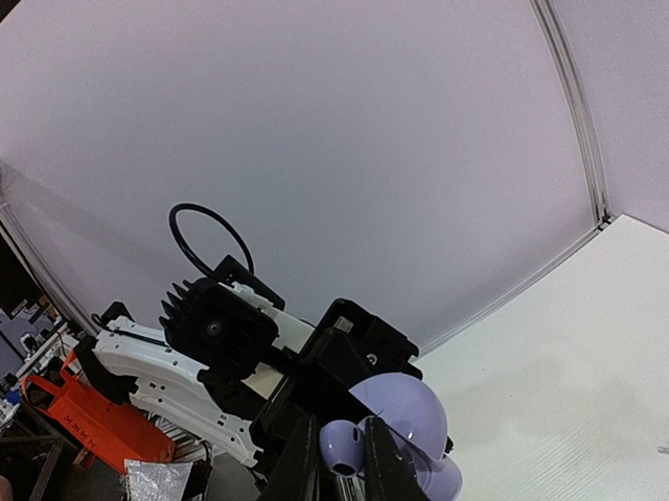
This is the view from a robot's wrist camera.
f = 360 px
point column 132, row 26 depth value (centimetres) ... 40.0
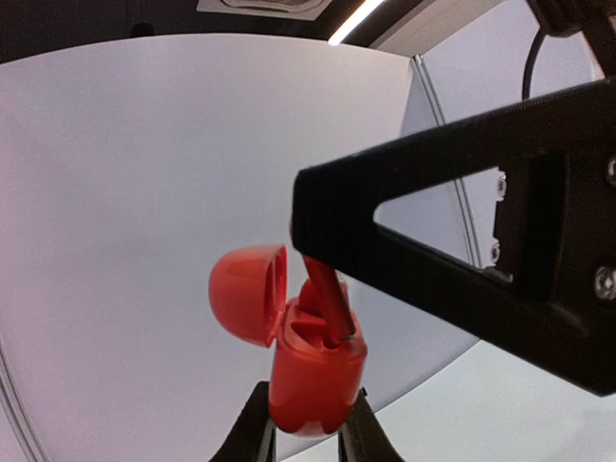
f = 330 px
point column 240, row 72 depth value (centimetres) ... 64.3
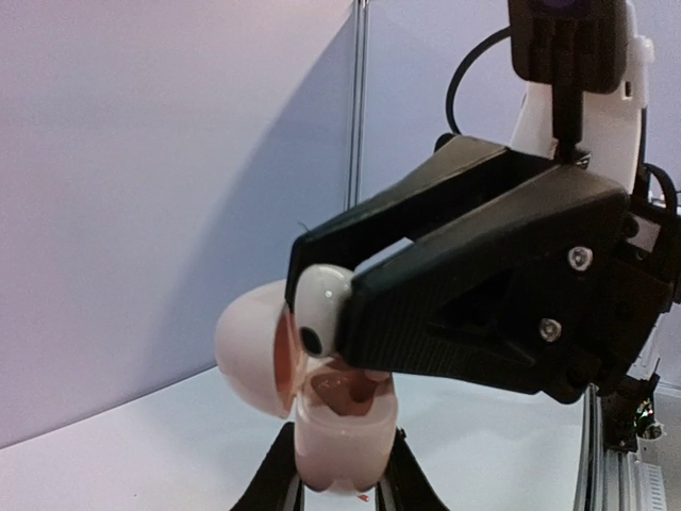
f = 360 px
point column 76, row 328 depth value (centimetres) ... 46.1
